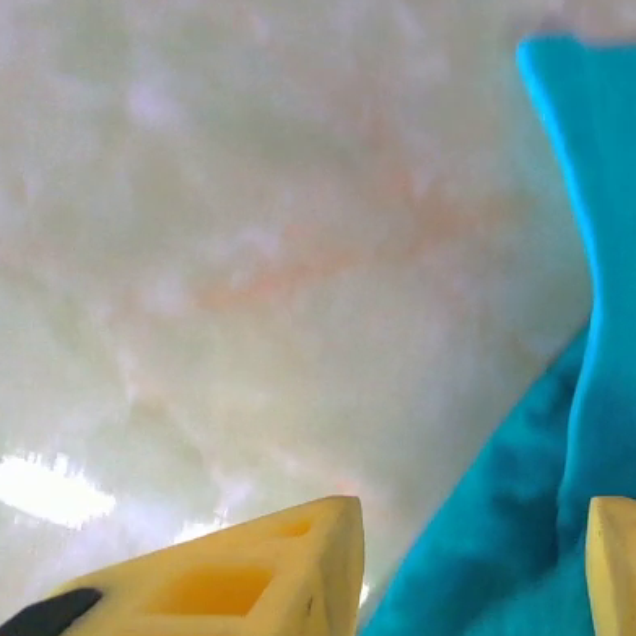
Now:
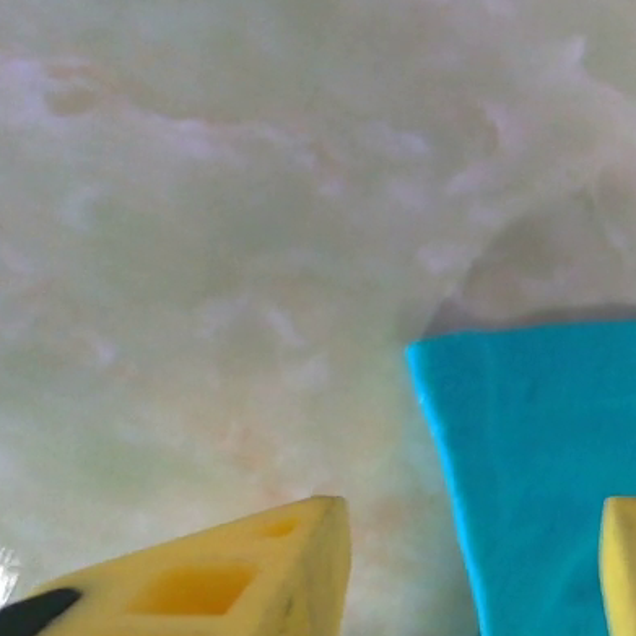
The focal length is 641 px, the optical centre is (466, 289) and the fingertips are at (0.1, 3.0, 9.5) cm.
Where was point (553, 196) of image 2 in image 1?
out of view
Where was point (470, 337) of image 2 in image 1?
[575, 44]
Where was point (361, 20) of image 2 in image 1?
out of view
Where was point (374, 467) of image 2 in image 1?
[487, 163]
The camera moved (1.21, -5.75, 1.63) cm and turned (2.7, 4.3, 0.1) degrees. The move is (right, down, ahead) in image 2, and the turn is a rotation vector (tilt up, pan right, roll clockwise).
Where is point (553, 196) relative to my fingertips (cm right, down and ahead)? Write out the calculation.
Same point in image 1: out of view, so can't triangulate
Depth ≈ 13.7 cm
Right of the camera = (x - centre x) × depth / focal length = (553 - 466) × 13.7 / 641 = 1.9 cm
Down from the camera = (y - centre y) × depth / focal length = (196 - 289) × 13.7 / 641 = -2.0 cm
Offset = (right, down, depth) - fingertips = (1.9, -2.0, 13.7) - (0.1, 3.0, 9.5) = (1.8, -5.0, 4.2) cm
Between the fingers? no
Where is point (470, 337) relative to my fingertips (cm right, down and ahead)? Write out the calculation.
Same point in image 1: (575, 44)
Lens distortion: small
With the camera's turn undone = (575, 44) rotated by (-2.7, -4.3, -0.1) degrees = (524, 80)
Parallax in y = 80 - 337 = -257 px
Pixels from centre = 80 - 289 = -209 px
Depth = (focal length × move down - pixels from centre × move ahead) / parallax = (641 × (-5.75) - (-209) × 1.63) / (-257) = (-3685.75 - (-340.67)) / (-257) = -3345.08 / (-257) = 13.0 cm
Right of the camera = (x - centre x) × depth / focal length = (470 - 466) × 13.0 / 641 = 0.1 cm
Down from the camera = (y - centre y) × depth / focal length = (337 - 289) × 13.0 / 641 = 1.0 cm
Offset = (right, down, depth) - fingertips = (0.1, 1.0, 13.0) - (0.1, 3.0, 9.5) = (0.0, -2.0, 3.5) cm
Between the fingers? no
